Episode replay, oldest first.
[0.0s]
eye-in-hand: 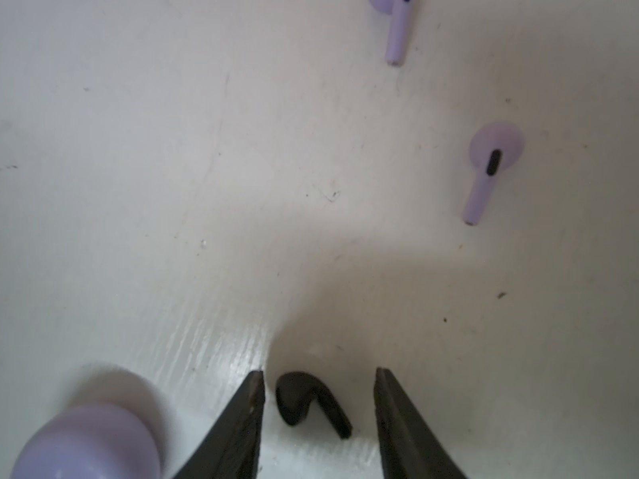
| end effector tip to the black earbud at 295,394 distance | 1.1 cm. |
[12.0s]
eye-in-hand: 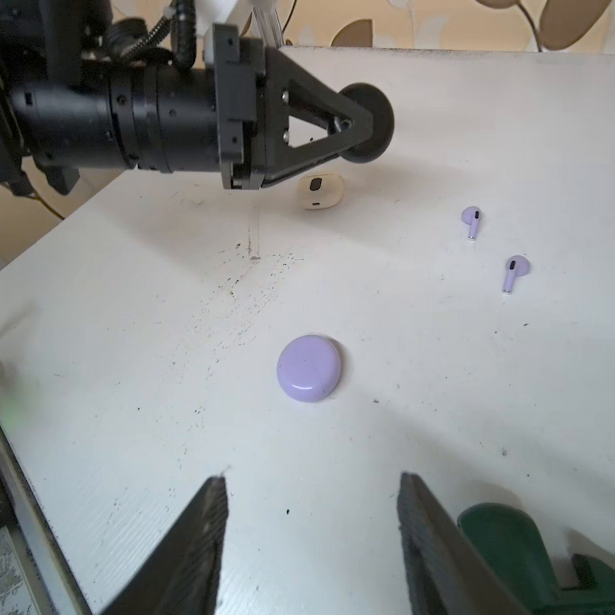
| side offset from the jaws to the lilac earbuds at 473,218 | 14.7 cm to the right. |
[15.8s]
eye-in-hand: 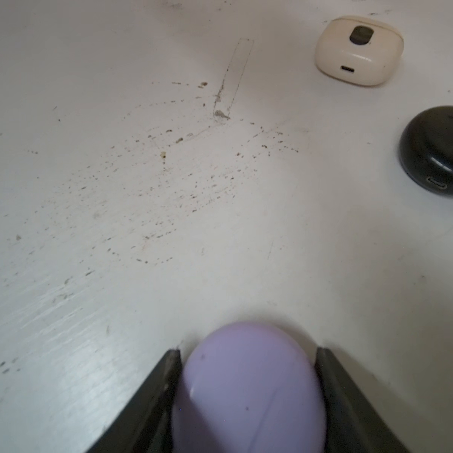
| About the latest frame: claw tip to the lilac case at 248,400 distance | 1.6 cm. |
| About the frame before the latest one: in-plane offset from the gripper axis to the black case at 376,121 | 4.9 cm to the right, then 8.2 cm up. |
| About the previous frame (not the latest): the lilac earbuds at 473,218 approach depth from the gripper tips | 24.3 cm. |
